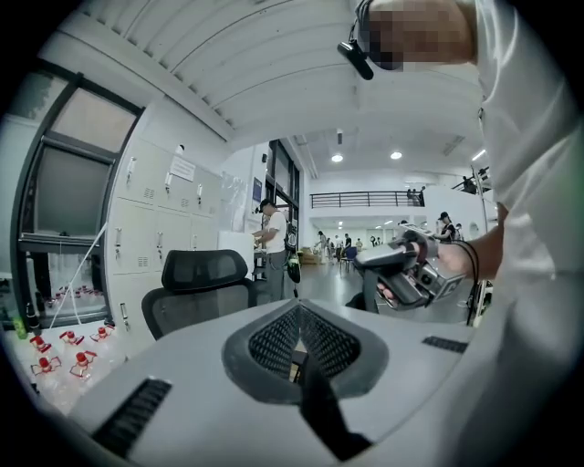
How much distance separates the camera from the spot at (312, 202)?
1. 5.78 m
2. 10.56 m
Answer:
1
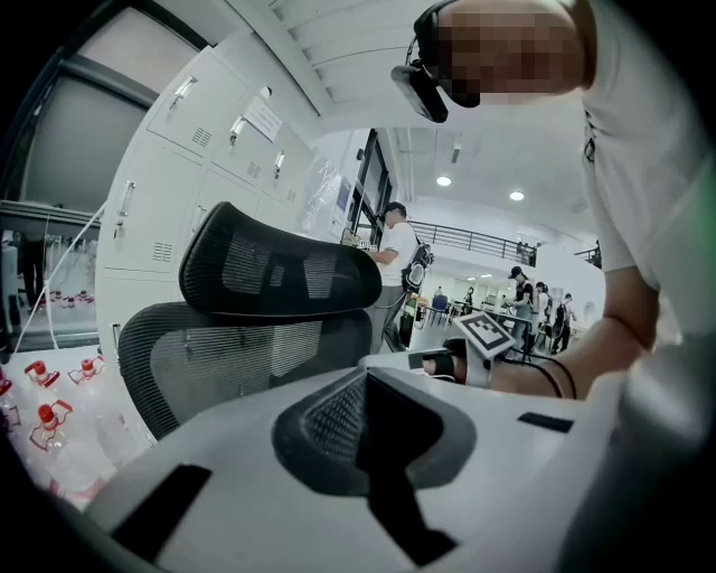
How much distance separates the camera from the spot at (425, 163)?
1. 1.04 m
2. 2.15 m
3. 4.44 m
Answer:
3
